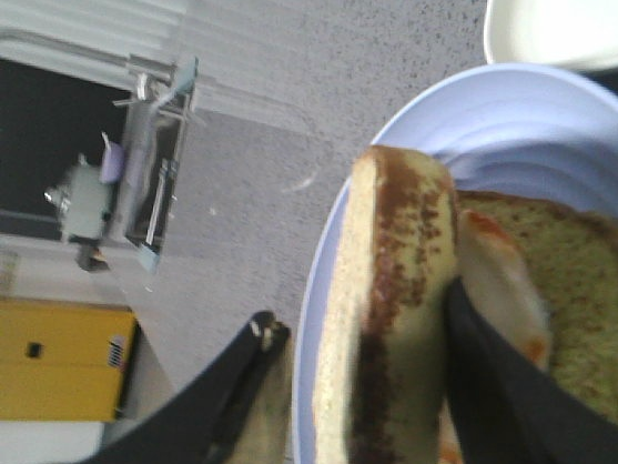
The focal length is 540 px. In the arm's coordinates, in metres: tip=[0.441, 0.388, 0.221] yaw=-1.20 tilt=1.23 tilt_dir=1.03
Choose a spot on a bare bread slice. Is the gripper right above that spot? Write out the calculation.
Bare bread slice: at (378, 392)
Spot straight below the gripper: (365, 349)
Offset right in the picture ~ 0.010 m
Offset up in the picture ~ -0.010 m
Picture right, in the arm's axes = (cos(yaw), sin(yaw)) = (cos(-1.20), sin(-1.20)) = (0.362, -0.932)
Picture up, in the arm's axes = (-sin(yaw), cos(yaw)) = (0.932, 0.362)
Move = offset right * picture right + offset up * picture up = 0.010 * (0.362, -0.932) + (-0.010) * (0.932, 0.362) = (-0.006, -0.013) m
Target = tip + move = (0.441, 0.388) + (-0.006, -0.013) = (0.435, 0.375) m
Distance to move = sqrt((-0.006)**2 + (-0.013)**2) = 0.014 m
Lined up (within 0.02 m)? 0.014 < 0.02, so yes
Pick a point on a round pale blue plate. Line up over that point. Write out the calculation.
Round pale blue plate: at (524, 129)
Spot straight below the gripper: (365, 349)
Offset right in the picture ~ -0.013 m, after correcting for the viewing angle (in raw pixels, the point is right of the landing spot)
Offset up in the picture ~ 0.090 m
Picture right, in the arm's axes = (cos(yaw), sin(yaw)) = (cos(-1.20), sin(-1.20)) = (0.362, -0.932)
Picture up, in the arm's axes = (-sin(yaw), cos(yaw)) = (0.932, 0.362)
Move = offset right * picture right + offset up * picture up = -0.013 * (0.362, -0.932) + 0.090 * (0.932, 0.362) = (0.079, 0.045) m
Target = tip + move = (0.441, 0.388) + (0.079, 0.045) = (0.520, 0.433) m
Distance to move = sqrt(0.079**2 + 0.045**2) = 0.091 m
Lined up before moving (within 0.02 m)? 0.091 >= 0.02, so no
